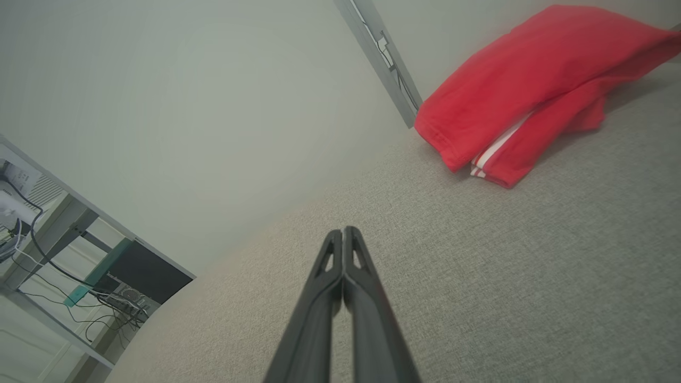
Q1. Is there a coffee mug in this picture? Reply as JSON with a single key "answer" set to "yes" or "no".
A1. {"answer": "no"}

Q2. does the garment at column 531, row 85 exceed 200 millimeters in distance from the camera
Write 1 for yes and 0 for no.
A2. 1

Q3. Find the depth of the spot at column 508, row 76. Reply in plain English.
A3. Maybe 280 millimeters.

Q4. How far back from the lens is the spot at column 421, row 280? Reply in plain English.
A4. I'd say 223 millimeters.

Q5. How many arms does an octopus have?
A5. Eight

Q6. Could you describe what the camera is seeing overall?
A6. A dark two-fingered gripper points out over a plain grey, fabric-like surface, with a red piece of cloth with white stripes lying toward the upper right. Behind it is a pale wall or panel, and at the lower left there is a metal frame with a tangle of cables. The whole view is tilted.

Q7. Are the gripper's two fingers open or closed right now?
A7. Closed, tips together

